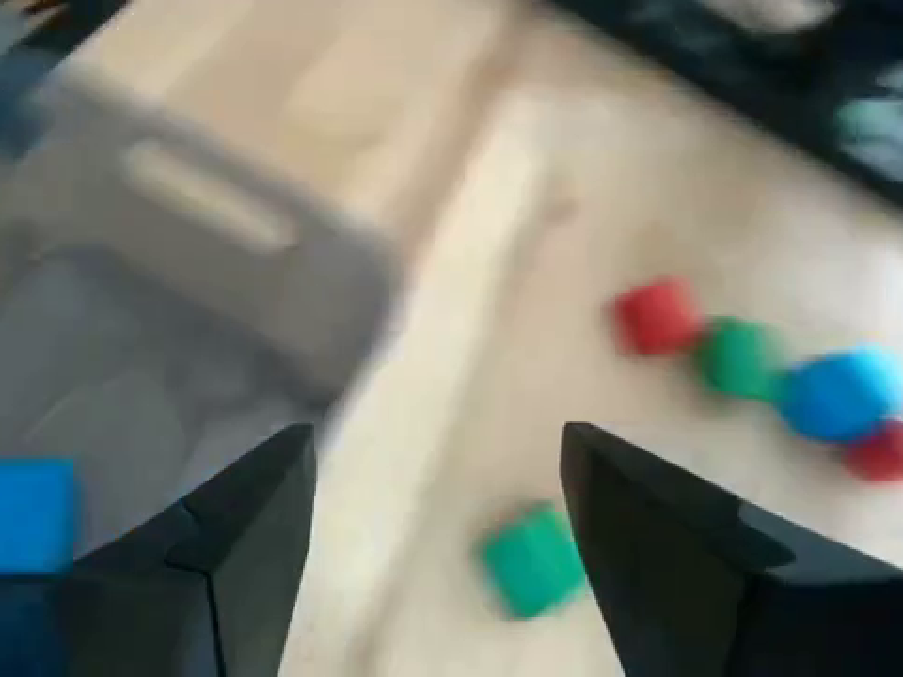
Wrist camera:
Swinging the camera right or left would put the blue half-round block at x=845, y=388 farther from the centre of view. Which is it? Left
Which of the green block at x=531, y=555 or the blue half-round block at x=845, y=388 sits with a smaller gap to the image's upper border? The blue half-round block
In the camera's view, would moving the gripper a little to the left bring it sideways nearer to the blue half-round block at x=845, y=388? No
